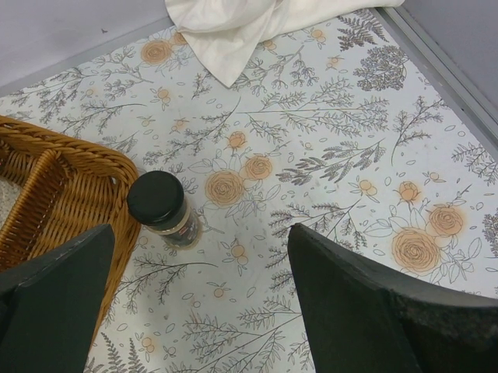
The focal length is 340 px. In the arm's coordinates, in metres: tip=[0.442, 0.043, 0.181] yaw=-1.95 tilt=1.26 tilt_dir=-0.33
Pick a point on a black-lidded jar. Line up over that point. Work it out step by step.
Black-lidded jar: at (159, 206)
Where the gripper would land: (229, 280)
Offset right in the image ≈ -0.039 m
Offset up in the image ≈ 0.038 m
Image right, in the arm's axes = (cos(yaw), sin(yaw)) = (cos(-1.95), sin(-1.95)) = (-0.370, -0.929)
Image up, in the arm's axes = (-sin(yaw), cos(yaw)) = (0.929, -0.370)
Move = offset right × image right + offset up × image up = -0.039 × (-0.370, -0.929) + 0.038 × (0.929, -0.370) = (0.050, 0.022) m
Target = tip + move = (0.442, 0.043) + (0.050, 0.022) = (0.492, 0.065) m
Length of the move = √(0.050² + 0.022²) = 0.055 m
Lined up before the move (within 0.02 m)? 0.055 ≥ 0.02, so no
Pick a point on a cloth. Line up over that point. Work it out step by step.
Cloth: at (223, 26)
Where the gripper would land: (229, 280)
Offset right in the image ≈ 0.005 m
Offset up in the image ≈ 0.276 m
Image right, in the arm's axes = (cos(yaw), sin(yaw)) = (cos(-1.95), sin(-1.95)) = (-0.370, -0.929)
Image up, in the arm's axes = (-sin(yaw), cos(yaw)) = (0.929, -0.370)
Move = offset right × image right + offset up × image up = 0.005 × (-0.370, -0.929) + 0.276 × (0.929, -0.370) = (0.255, -0.107) m
Target = tip + move = (0.442, 0.043) + (0.255, -0.107) = (0.697, -0.064) m
Length of the move = √(0.255² + (-0.107)²) = 0.277 m
Lined up before the move (within 0.02 m)? 0.277 ≥ 0.02, so no
